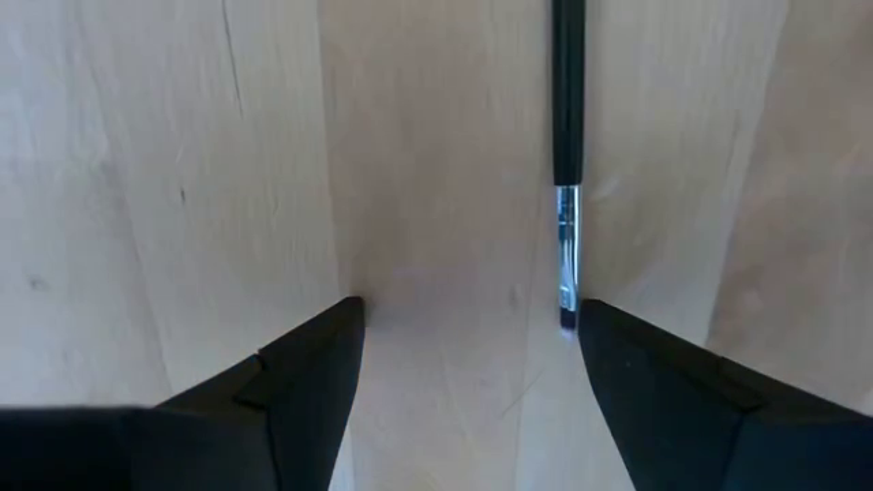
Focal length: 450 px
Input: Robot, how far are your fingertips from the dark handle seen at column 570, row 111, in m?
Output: 0.052 m from the fingertips.
